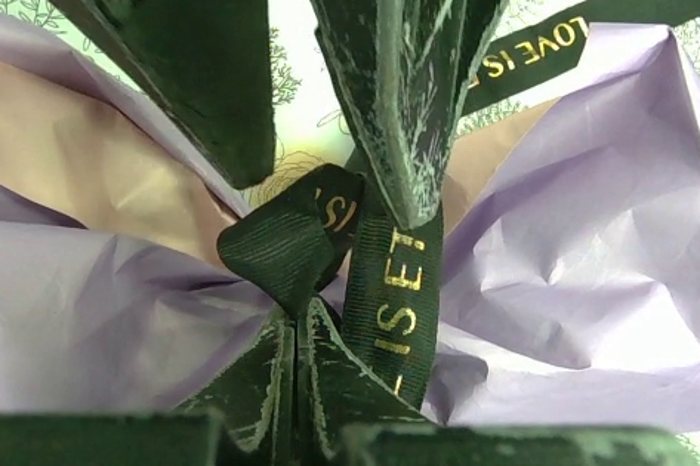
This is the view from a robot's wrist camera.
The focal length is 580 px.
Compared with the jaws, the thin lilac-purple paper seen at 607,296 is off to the right.
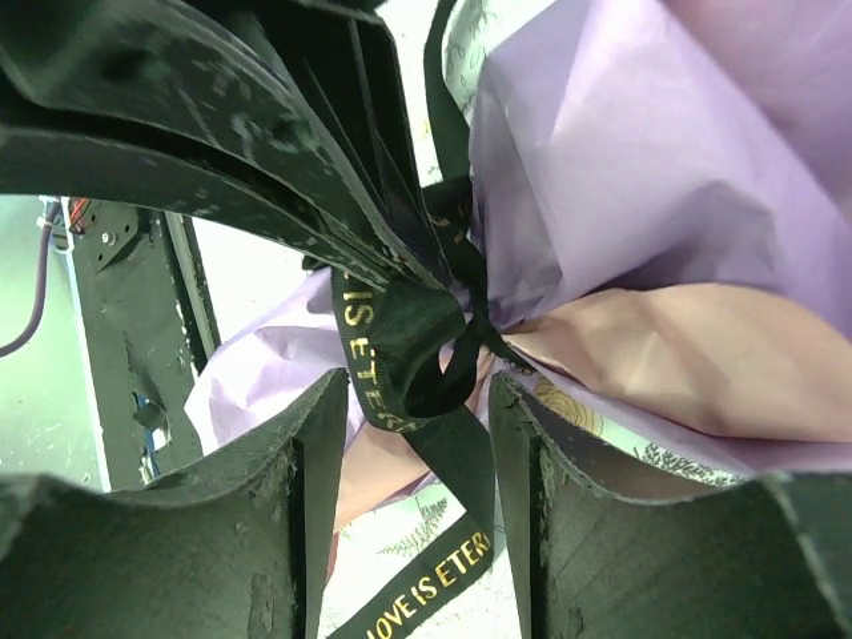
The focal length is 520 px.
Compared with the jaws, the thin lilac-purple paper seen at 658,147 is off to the right.
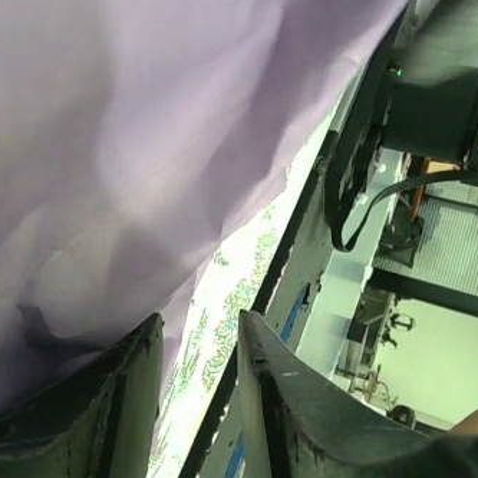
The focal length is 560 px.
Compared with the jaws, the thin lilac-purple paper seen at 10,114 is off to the left.
